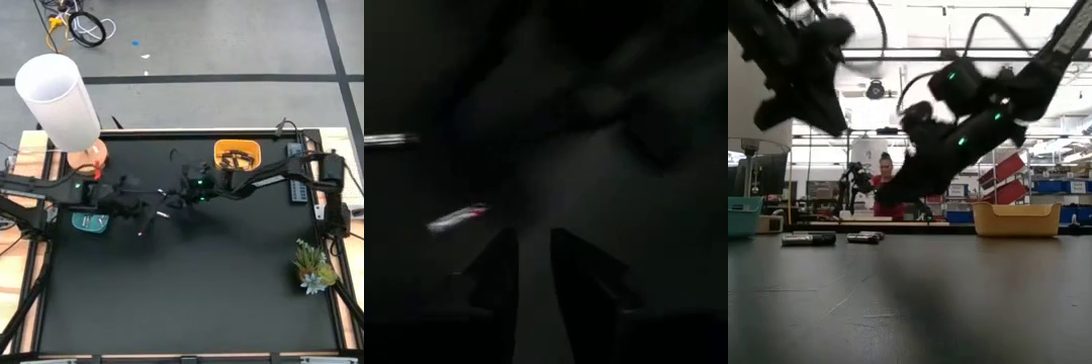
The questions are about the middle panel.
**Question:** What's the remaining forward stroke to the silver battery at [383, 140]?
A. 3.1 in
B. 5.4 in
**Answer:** B

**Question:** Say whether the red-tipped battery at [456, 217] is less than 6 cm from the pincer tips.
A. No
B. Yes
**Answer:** A

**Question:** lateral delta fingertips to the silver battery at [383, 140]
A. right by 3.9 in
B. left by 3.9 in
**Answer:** B

